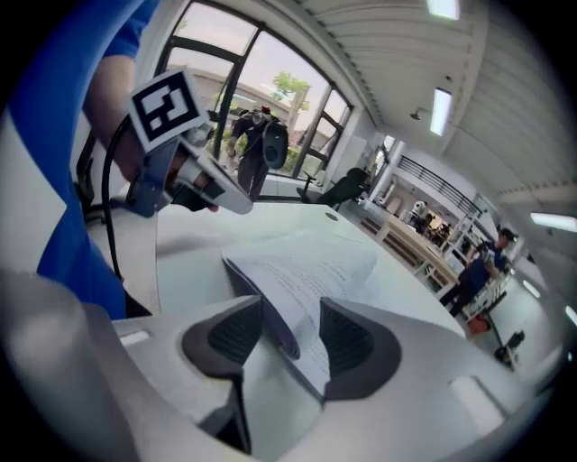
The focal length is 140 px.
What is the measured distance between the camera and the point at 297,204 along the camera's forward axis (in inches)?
18.53

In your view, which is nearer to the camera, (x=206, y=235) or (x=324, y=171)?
(x=206, y=235)

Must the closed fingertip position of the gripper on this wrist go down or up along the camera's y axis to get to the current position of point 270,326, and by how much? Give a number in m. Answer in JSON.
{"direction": "down", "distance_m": 0.060}

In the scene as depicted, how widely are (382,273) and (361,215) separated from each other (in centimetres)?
415.5

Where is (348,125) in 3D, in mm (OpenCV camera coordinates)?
(1374, -2458, 2587)

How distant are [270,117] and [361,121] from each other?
2.764m

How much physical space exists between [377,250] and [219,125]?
2.055 metres

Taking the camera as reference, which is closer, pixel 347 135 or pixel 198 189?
pixel 198 189

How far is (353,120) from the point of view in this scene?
247.1 cm

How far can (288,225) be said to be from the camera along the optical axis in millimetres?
337

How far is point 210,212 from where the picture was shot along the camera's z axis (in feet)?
0.864

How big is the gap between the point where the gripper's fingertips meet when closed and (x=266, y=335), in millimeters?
70

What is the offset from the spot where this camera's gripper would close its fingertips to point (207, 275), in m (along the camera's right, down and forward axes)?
(-0.101, 0.006, 0.052)

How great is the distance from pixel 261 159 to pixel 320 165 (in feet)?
7.460

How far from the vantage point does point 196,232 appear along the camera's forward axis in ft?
0.681

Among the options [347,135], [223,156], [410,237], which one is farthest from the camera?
[347,135]

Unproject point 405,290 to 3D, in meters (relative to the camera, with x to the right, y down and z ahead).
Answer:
(0.318, 0.164, 0.291)

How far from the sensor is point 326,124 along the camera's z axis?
2.432 m

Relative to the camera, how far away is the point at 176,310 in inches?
4.25

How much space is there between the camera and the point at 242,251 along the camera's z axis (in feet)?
0.684

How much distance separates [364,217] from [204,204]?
175.89 inches

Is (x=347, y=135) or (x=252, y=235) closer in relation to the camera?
(x=252, y=235)

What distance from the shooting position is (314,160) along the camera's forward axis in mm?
2940

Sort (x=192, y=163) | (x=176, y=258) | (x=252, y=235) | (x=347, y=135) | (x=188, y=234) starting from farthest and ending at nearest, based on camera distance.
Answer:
(x=347, y=135) → (x=252, y=235) → (x=188, y=234) → (x=176, y=258) → (x=192, y=163)

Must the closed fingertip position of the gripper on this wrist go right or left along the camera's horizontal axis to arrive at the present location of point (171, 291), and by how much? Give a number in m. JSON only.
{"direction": "left", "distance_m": 0.131}

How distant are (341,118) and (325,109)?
632mm

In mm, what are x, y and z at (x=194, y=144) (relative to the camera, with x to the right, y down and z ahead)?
(-102, -92, 114)
